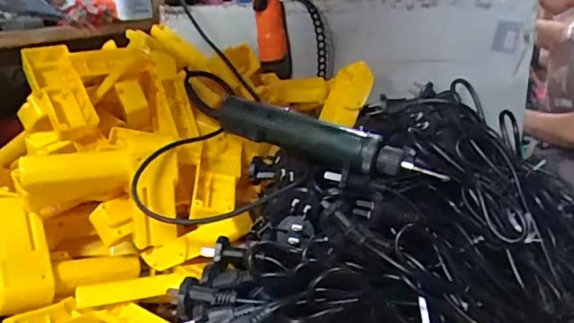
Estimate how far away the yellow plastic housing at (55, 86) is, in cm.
59.2
